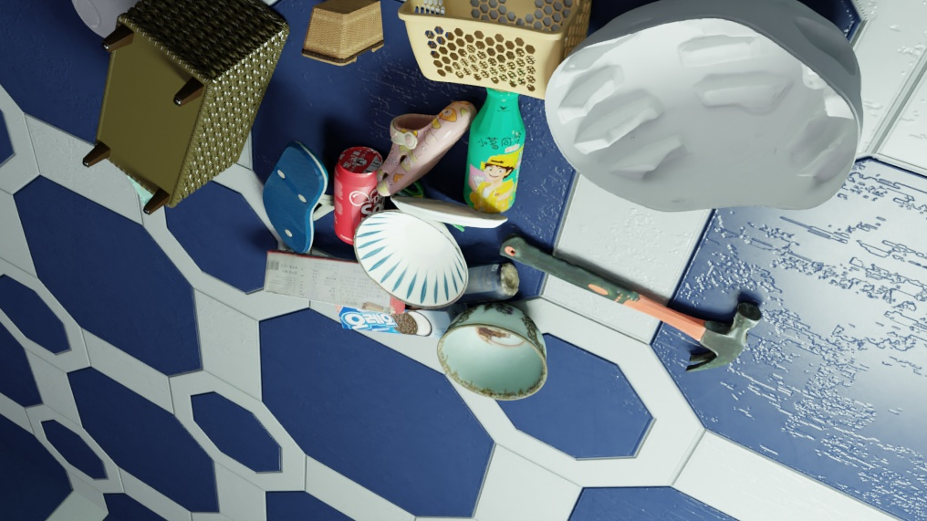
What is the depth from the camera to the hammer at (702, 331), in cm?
111.4
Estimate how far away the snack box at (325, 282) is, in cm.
136.2
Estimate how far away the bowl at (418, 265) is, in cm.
121.1
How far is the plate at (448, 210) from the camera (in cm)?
111.0
